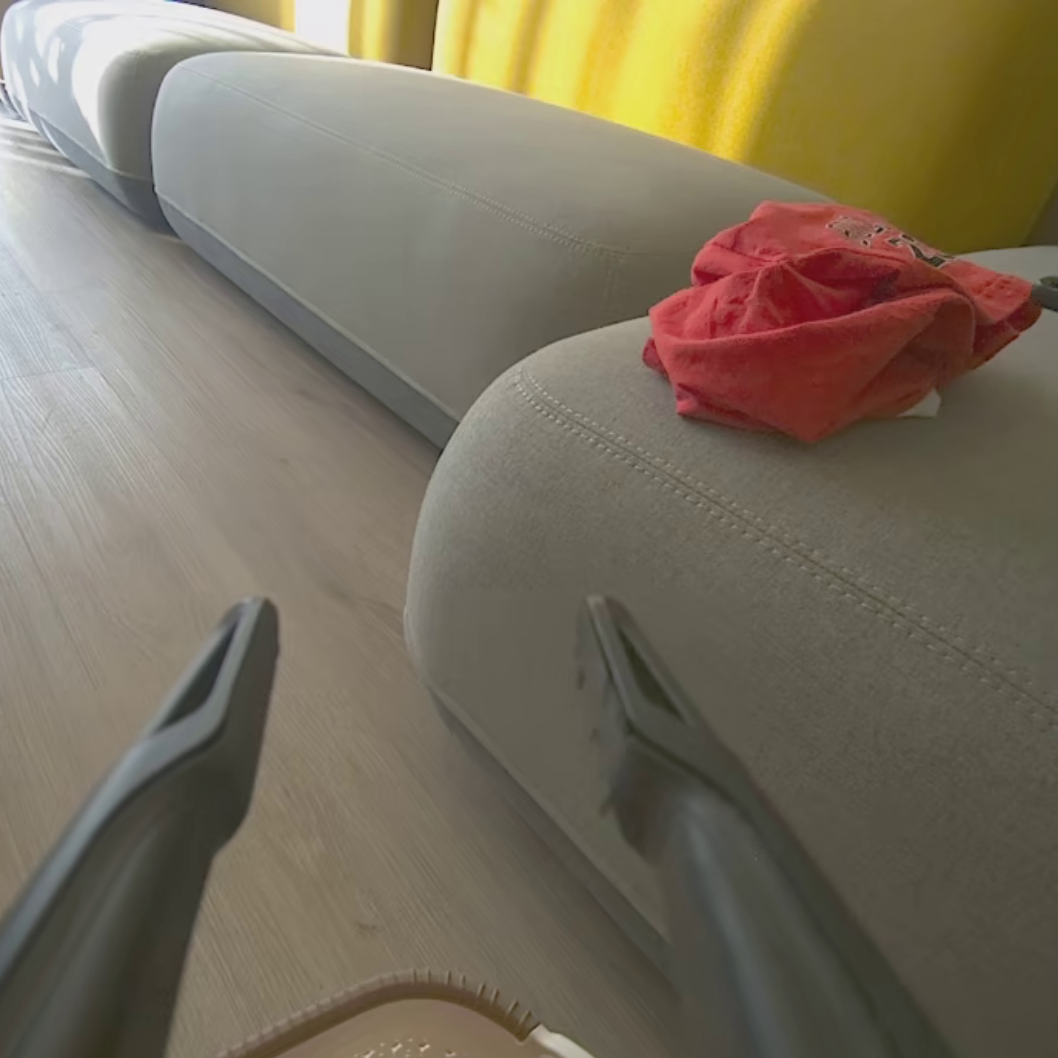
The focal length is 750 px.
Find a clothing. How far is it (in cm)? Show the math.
Pixel: (832, 318)
Edge pixels: (676, 292), (988, 359)
Span in pixels = sqrt((988 - 676)^2 + (359 - 292)^2) = 319 px
True span: about 15.0 cm
Depth = focal length * true span / span in pixels = 750 * 15.0 / 319 = 35.3 cm
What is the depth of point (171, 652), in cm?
67.2
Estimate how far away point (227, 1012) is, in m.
0.449
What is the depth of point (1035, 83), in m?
0.881
